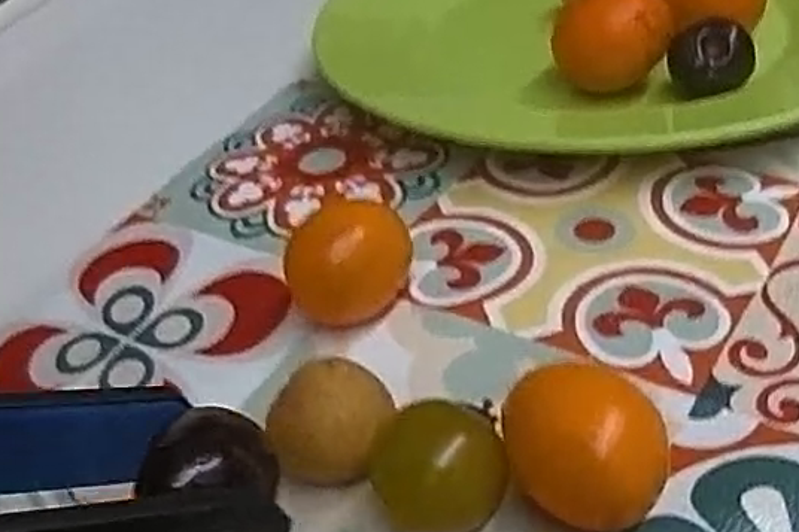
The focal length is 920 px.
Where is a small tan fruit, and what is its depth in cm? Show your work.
Pixel: (334, 412)
Edge pixels: (298, 481), (356, 363)
Apparent size = sqrt((356 - 298)^2 + (481 - 363)^2) = 131 px
Real size ≈ 2.8 cm
Depth = focal length * real size / apparent size = 920 * 2.8 / 131 = 19.7 cm
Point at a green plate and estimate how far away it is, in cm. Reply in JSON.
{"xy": [433, 35], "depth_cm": 33.5}
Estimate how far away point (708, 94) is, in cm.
27.5
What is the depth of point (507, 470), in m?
0.18
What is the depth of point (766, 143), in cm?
27.5
